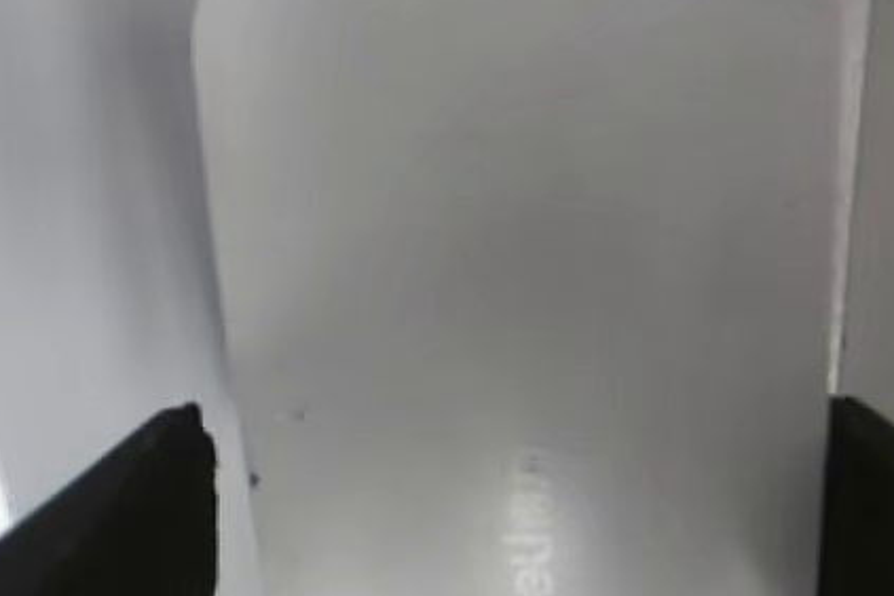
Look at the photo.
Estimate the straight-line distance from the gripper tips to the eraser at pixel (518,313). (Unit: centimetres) 2.9 cm
